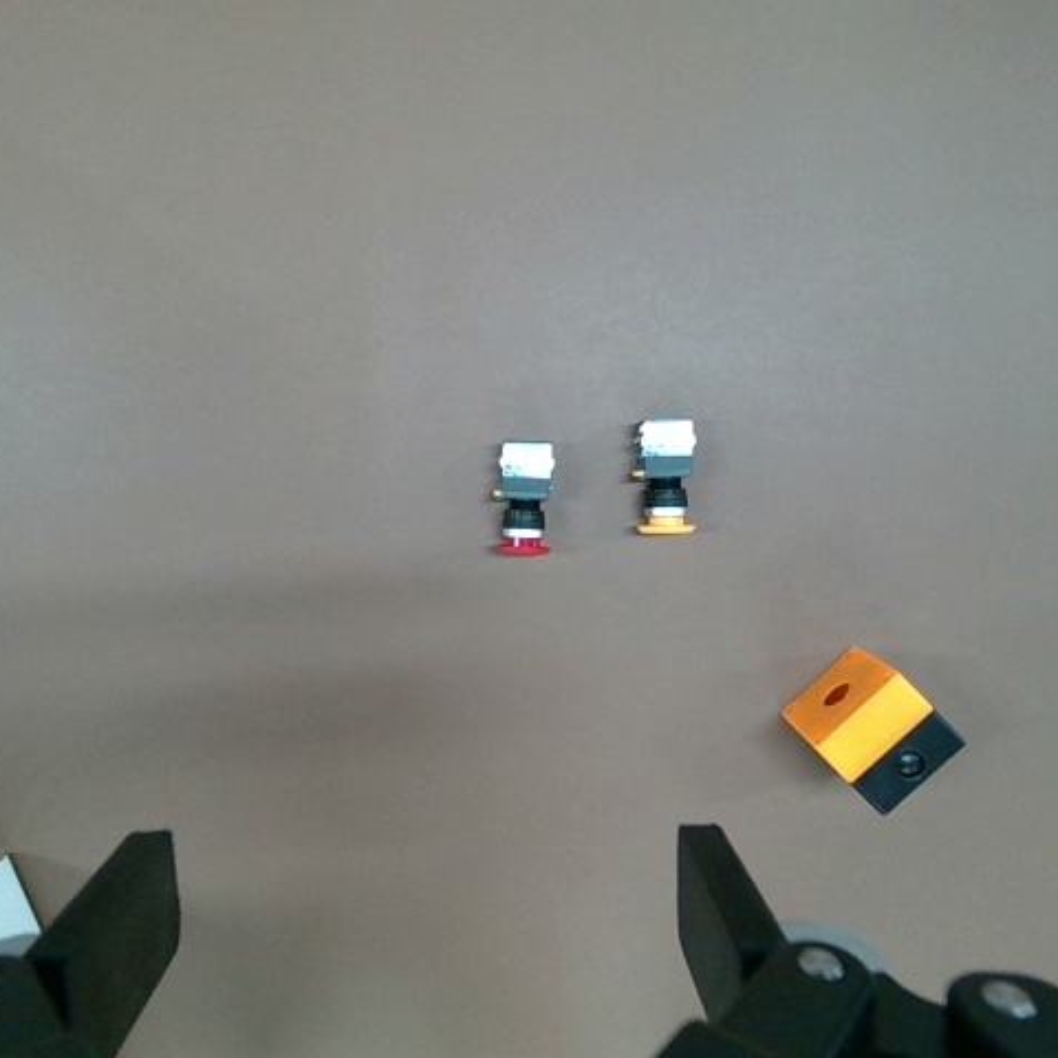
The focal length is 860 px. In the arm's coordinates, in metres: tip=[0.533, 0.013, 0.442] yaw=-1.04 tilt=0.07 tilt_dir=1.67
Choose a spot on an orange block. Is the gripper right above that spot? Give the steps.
Orange block: at (862, 706)
Spot straight below the gripper: (501, 561)
Error right in the image ~ 0.228 m
Error up in the image ~ -0.085 m
Image right, in the arm's axes = (cos(yaw), sin(yaw)) = (cos(-1.04), sin(-1.04)) = (0.506, -0.862)
Image up, in the arm's axes = (-sin(yaw), cos(yaw)) = (0.862, 0.506)
Move = error right * image right + error up * image up = 0.228 * (0.506, -0.862) + (-0.085) * (0.862, 0.506) = (0.042, -0.240) m
Target = tip + move = (0.533, 0.013) + (0.042, -0.240) = (0.575, -0.227) m
Length of the move = sqrt(0.042**2 + (-0.240)**2) = 0.244 m
Lined up (within 0.02 m)? 0.244 >= 0.02, so no
